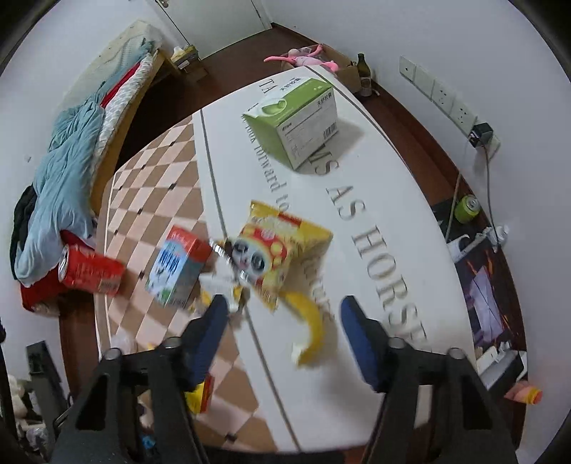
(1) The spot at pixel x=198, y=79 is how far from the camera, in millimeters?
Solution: About 1430 millimeters from the camera.
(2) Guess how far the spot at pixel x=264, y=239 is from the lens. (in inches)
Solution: Roughly 7 inches from the viewpoint.
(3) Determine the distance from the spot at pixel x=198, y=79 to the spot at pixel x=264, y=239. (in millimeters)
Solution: It comes to 2024 millimeters.
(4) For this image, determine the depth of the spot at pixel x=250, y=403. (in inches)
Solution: The depth is 7 inches.
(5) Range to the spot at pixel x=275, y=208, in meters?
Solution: I'd estimate 0.25 meters.
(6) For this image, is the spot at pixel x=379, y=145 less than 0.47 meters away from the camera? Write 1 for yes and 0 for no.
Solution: 1
